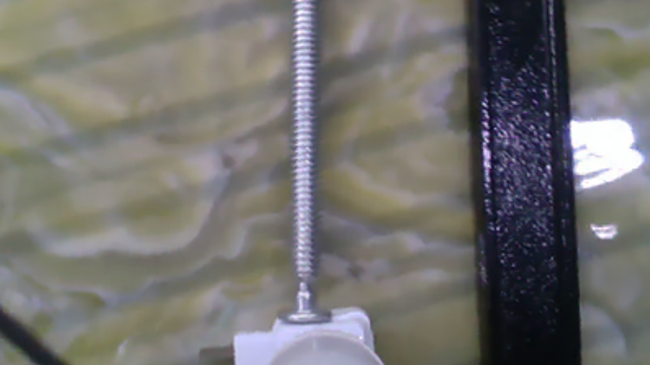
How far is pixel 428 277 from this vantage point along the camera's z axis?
0.355m

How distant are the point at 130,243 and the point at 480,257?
168mm

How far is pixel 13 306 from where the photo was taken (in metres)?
0.358

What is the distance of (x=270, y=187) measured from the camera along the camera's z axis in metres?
0.358

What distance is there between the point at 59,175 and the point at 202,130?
7.2 cm

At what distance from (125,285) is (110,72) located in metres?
0.103

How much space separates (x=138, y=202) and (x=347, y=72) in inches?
4.69

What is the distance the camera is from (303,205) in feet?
1.101

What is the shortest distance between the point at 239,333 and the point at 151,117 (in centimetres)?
11.3

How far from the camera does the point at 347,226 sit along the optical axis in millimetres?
357

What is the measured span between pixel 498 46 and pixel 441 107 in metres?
0.039

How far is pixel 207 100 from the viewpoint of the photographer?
36.2 centimetres

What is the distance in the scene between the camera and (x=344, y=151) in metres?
0.359

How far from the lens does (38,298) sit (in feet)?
1.174

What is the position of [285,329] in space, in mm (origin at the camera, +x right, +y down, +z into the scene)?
(-17, 65, 326)

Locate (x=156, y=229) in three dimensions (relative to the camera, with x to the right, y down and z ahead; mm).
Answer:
(-81, 23, 359)

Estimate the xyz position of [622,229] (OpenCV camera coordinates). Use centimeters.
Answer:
(14.4, 2.3, 35.3)

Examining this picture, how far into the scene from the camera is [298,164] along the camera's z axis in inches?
13.27
